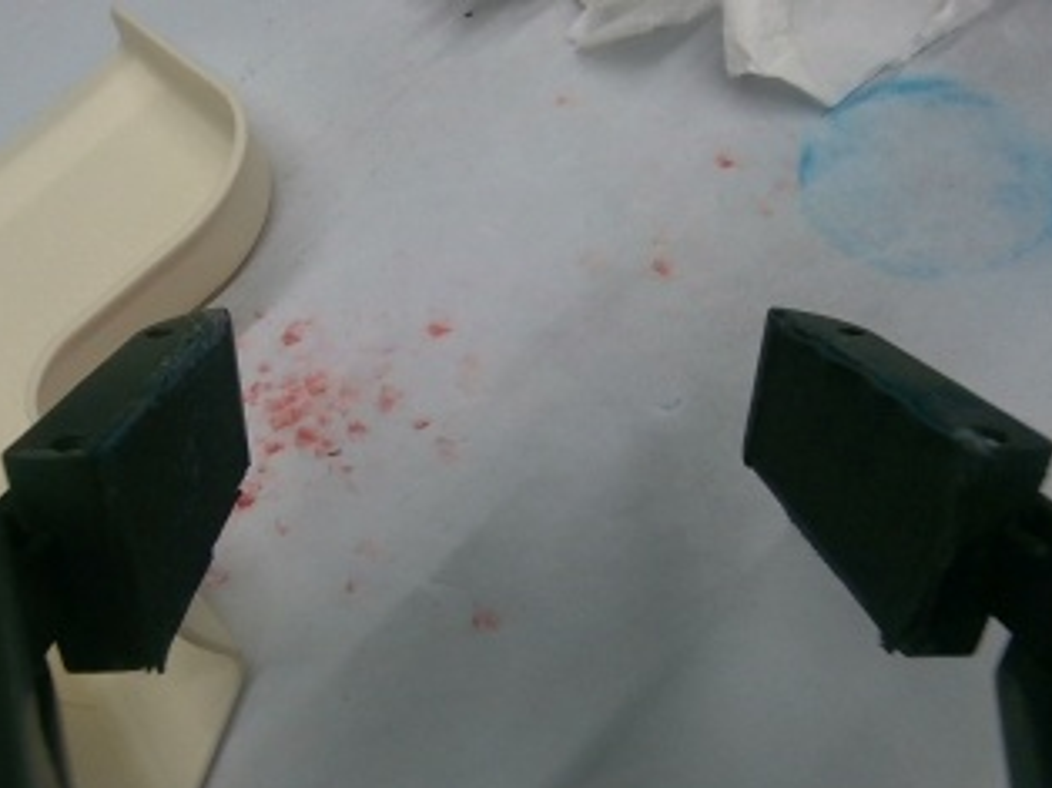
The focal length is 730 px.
(1) What's the range from the camera to the blue stain at (936, 192)?
[a] 136 millimeters
[b] 240 millimeters
Solution: [a]
(2) Would you say the blue stain at (936, 192) is wider than 30 millimeters?
[a] No
[b] Yes
Solution: [b]
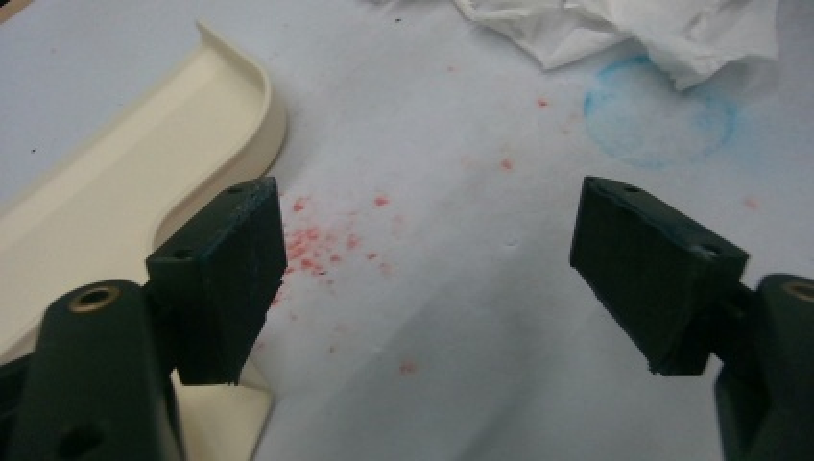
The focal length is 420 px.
(3) What's the range from the camera to the tissue at (699, 33)?
[a] 82 millimeters
[b] 277 millimeters
[c] 44 millimeters
[d] 150 millimeters
Solution: [d]
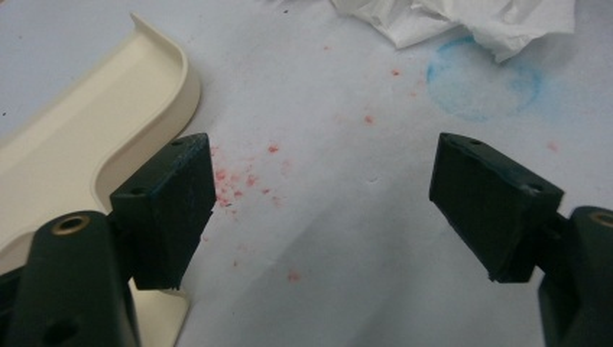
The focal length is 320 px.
(4) What's the range from the camera to the blue stain at (482, 90)?
[a] 136 millimeters
[b] 90 millimeters
[c] 205 millimeters
Solution: [a]
